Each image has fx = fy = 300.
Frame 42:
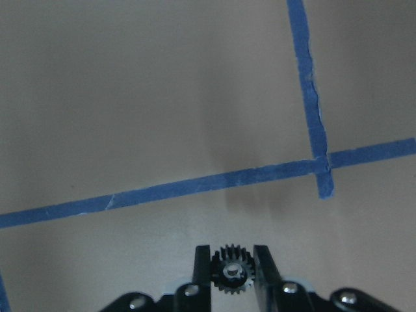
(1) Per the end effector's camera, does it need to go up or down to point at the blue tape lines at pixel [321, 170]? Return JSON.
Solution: {"estimate": "up"}
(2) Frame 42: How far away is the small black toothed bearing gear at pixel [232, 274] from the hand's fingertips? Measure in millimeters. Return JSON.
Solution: {"estimate_mm": 22}
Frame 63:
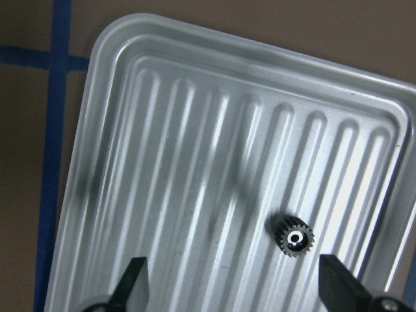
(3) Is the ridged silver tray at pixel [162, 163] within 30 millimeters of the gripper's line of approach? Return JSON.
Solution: {"estimate": false}
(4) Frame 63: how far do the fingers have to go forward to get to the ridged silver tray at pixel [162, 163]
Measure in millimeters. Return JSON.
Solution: {"estimate_mm": 23}
